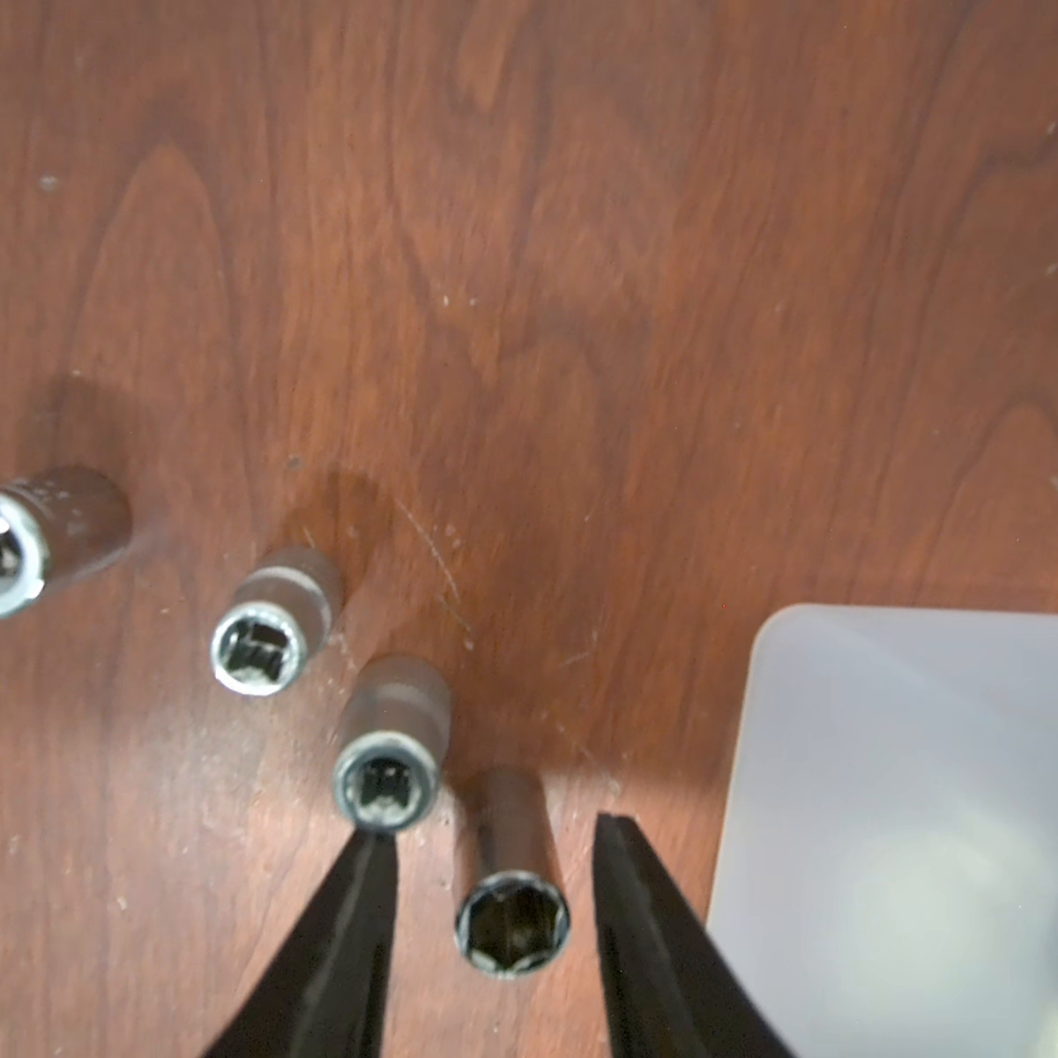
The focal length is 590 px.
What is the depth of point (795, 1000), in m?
0.126
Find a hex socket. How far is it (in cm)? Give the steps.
Location: (397, 721)
Opposite edges: (339, 734), (446, 752)
Apparent size = √((446 − 339)² + (752 − 734)²) = 109 px
Real size ≈ 1.6 cm
Distance = focal length × real size ÷ apparent size = 590 × 1.6 ÷ 109 = 8.7 cm
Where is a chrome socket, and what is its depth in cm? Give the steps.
Location: (285, 607)
Opposite edges: (231, 689), (322, 554)
Apparent size = √((322 − 231)² + (689 − 554)²) = 163 px
Real size ≈ 2.4 cm
Distance = focal length × real size ÷ apparent size = 590 × 2.4 ÷ 163 = 8.7 cm
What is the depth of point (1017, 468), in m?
0.110
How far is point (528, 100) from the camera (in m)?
0.090
